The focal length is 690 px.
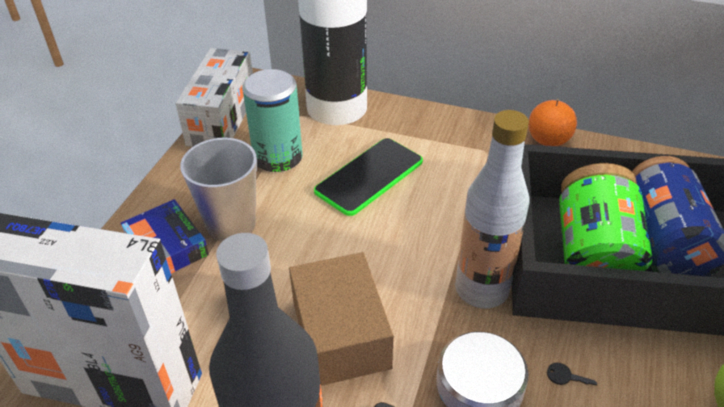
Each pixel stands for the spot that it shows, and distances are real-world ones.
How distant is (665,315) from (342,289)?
33.2 cm

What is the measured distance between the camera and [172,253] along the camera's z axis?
77.1 centimetres

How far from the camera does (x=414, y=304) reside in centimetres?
75.2

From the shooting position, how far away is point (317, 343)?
0.648 metres

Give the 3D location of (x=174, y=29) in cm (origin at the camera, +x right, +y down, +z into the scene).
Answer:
(-64.1, -59.5, 236.4)

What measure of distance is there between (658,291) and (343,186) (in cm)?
38.6

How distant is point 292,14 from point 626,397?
0.790m

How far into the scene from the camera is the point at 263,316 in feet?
1.407

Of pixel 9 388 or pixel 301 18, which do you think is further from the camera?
pixel 301 18

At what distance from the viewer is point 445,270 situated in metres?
0.787

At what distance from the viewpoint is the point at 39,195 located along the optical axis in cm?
177.3

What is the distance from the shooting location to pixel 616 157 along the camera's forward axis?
31.93 inches

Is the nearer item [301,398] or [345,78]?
[301,398]

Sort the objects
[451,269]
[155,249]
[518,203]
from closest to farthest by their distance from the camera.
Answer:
1. [155,249]
2. [518,203]
3. [451,269]

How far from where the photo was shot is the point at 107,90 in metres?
2.106

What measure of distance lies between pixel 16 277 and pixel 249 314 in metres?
0.224

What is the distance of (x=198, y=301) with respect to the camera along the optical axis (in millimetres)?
758

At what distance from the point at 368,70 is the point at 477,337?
2.039 ft

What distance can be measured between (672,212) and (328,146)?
444 millimetres

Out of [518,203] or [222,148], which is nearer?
[518,203]

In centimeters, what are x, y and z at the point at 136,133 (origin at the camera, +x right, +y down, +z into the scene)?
(-63.5, -19.7, 195.4)

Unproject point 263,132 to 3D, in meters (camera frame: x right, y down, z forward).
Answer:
(-0.123, -0.089, 0.859)

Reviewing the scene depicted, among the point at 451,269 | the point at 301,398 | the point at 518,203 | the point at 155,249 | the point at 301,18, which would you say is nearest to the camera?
the point at 301,398
